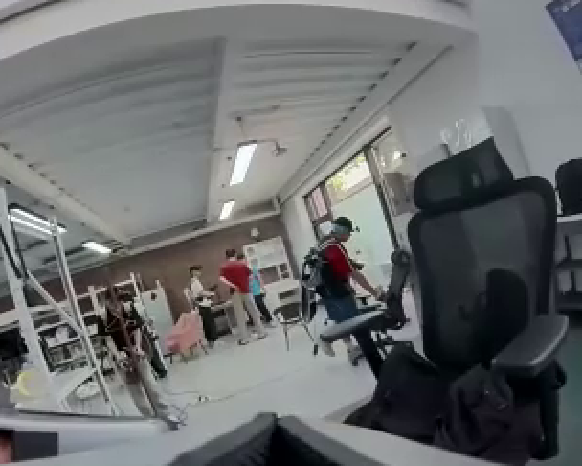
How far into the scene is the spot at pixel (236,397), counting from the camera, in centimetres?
Somewhere near 281.2 centimetres.

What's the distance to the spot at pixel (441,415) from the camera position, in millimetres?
I'd estimate 576 millimetres.

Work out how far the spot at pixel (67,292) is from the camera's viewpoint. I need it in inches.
Its depth is about 57.3 inches.

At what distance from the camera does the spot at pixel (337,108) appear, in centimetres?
Roughly 357.7 centimetres.

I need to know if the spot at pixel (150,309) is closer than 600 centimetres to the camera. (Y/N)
Y

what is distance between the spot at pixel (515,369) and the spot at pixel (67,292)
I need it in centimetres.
Around 204.2 centimetres.

